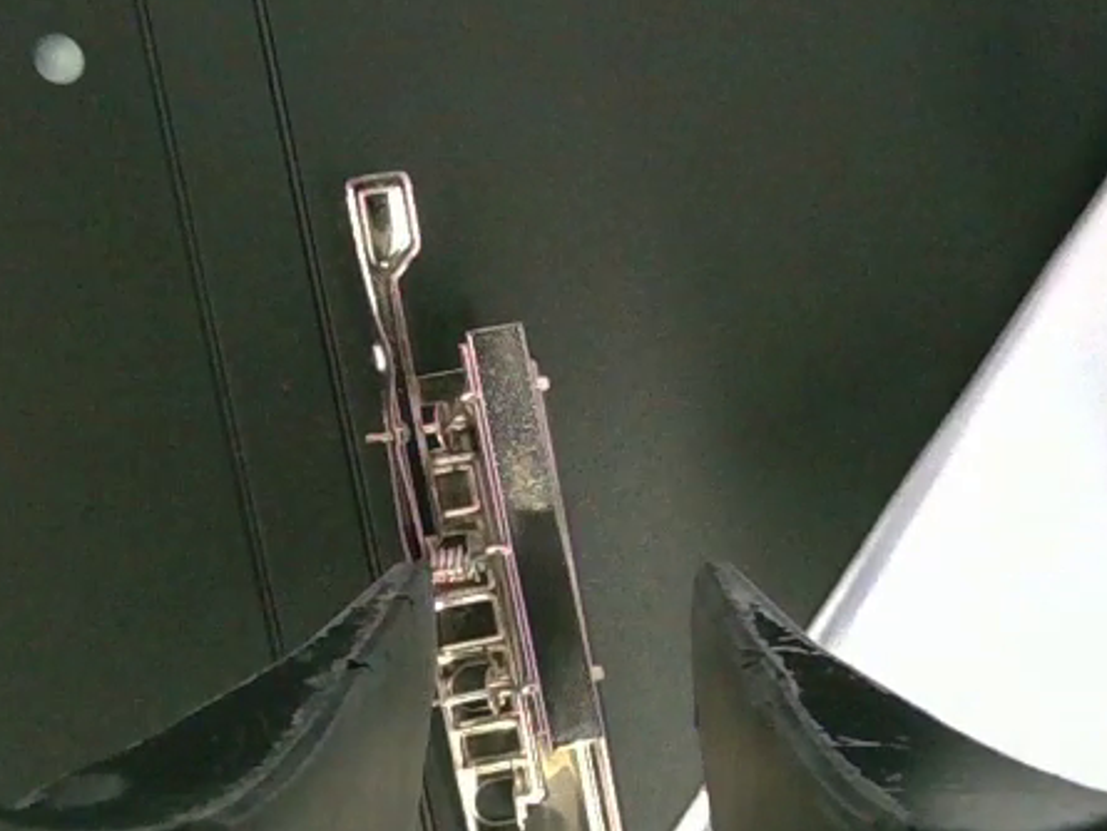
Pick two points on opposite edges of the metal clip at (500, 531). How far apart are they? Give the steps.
Actual size ≈ 2.8 cm
Edges: (405, 550), (564, 520)
Size in the image = sqrt((564 - 405)^2 + (550 - 520)^2) = 162 px
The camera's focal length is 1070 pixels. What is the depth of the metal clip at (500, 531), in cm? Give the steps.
Depth = focal length * actual size / size in the image = 1070 * 2.8 / 162 = 18.5 cm
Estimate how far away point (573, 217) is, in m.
0.191
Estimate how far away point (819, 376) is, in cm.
19.9
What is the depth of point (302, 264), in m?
0.185
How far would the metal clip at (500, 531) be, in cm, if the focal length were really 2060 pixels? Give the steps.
Depth = focal length * actual size / size in the image = 2060 * 2.8 / 162 = 35.6 cm
